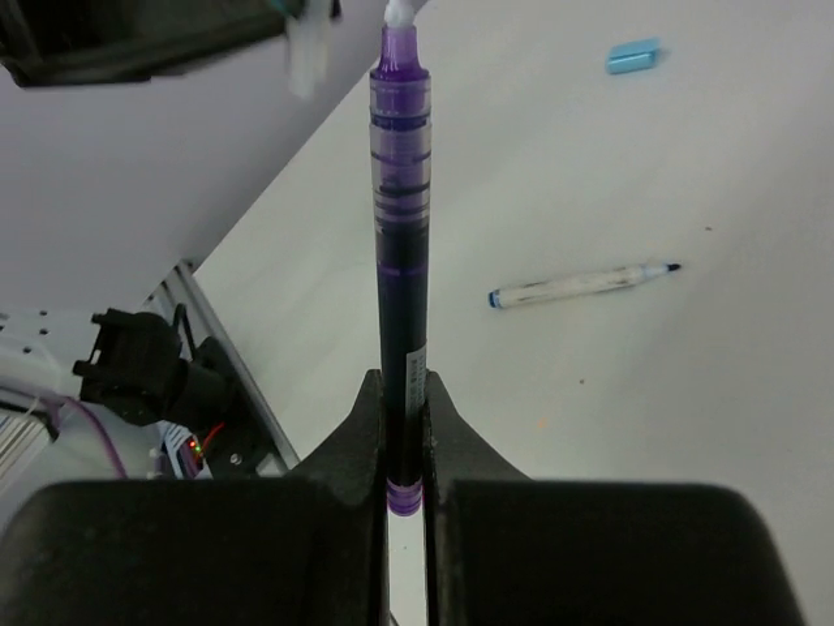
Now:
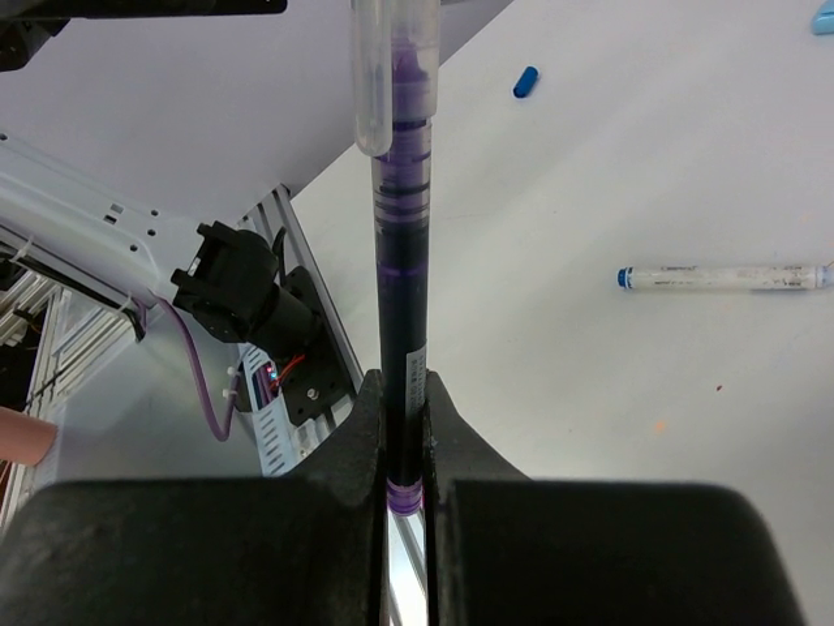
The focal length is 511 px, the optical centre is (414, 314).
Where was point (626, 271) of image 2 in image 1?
[494, 294]
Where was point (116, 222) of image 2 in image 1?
[4, 329]
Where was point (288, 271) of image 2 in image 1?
[198, 344]
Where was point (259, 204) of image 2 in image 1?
[163, 282]
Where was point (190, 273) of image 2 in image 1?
[93, 362]
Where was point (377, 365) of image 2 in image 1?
[293, 419]
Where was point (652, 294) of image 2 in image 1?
[518, 309]
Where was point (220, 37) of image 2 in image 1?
[97, 130]
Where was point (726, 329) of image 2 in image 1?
[579, 330]
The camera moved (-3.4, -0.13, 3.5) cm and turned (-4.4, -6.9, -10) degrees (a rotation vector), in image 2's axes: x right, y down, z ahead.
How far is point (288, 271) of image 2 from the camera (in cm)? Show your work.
Match in image 1: (198, 344)
Lens distortion: small
With the camera's turn undone = (198, 344) rotated by (4.4, 6.9, 10) degrees = (268, 273)
Shift in x = 268 - 288 = -20 px
Pixels from centre = 268 - 414 = -146 px
Depth = (focal length * move right - pixels from centre * move ahead) / shift = (511 * (-3.4) - (-146) * 3.5) / (-20) = (-1737.4 - (-511)) / (-20) = -1226.4 / (-20) = 61.3 cm
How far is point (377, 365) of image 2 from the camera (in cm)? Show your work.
Match in image 1: (293, 419)
Lens distortion: small
With the camera's turn undone = (293, 419) rotated by (4.4, 6.9, 10) degrees = (345, 360)
Shift in x = 345 - 377 = -32 px
Pixels from centre = 345 - 414 = -69 px
Depth = (focal length * move right - pixels from centre * move ahead) / shift = (511 * (-3.4) - (-69) * 3.5) / (-32) = (-1737.4 - (-241.5)) / (-32) = -1495.9 / (-32) = 46.7 cm
